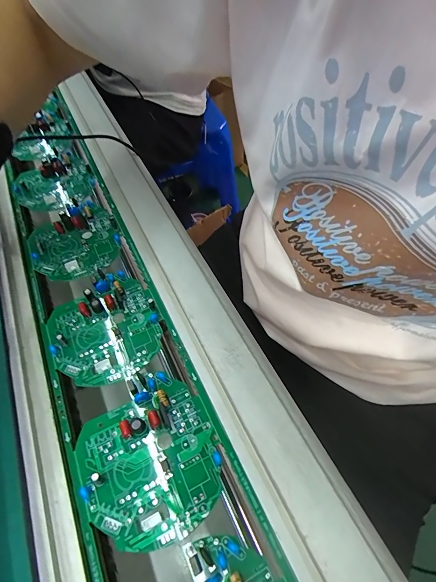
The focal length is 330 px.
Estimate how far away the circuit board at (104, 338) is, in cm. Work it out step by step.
Endpoints: (46, 331), (162, 332)
True span ~ 9.0 cm
Span in the image = sqrt((162 - 46)**2 + (332 - 331)**2) = 116 px
Depth = focal length * true span / span in the image = 330 * 9.0 / 116 = 25.6 cm
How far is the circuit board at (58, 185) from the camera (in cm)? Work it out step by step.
Endpoints: (17, 202), (91, 170)
True span ~ 8.7 cm
Span in the image = sqrt((91 - 17)**2 + (202 - 170)**2) = 81 px
Depth = focal length * true span / span in the image = 330 * 8.7 / 81 = 35.4 cm
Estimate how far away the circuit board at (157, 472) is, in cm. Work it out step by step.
Endpoints: (147, 377), (147, 552)
True span ~ 10.8 cm
Span in the image = 552 - 377 = 175 px
Depth = focal length * true span / span in the image = 330 * 10.8 / 175 = 20.4 cm
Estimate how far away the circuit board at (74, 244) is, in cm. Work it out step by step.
Endpoints: (31, 264), (117, 228)
True span ~ 8.8 cm
Span in the image = sqrt((117 - 31)**2 + (264 - 228)**2) = 93 px
Depth = focal length * true span / span in the image = 330 * 8.8 / 93 = 31.2 cm
